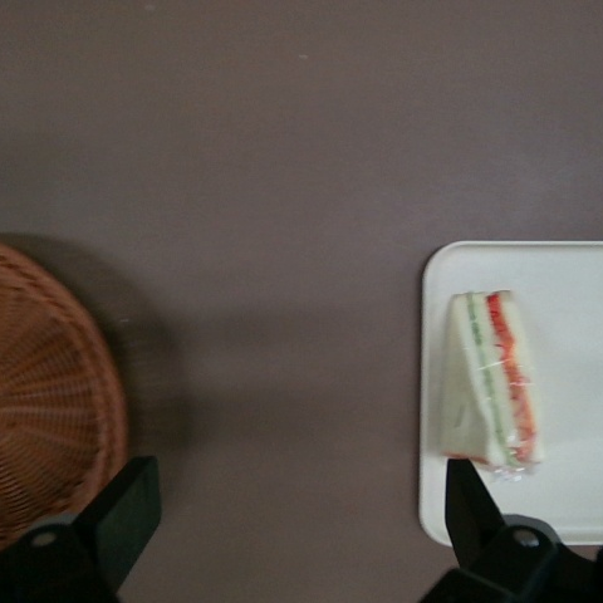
the basket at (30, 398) L/R of the gripper	Left.
forward distance from fingertips along the tool axis to the basket	233 millimeters.
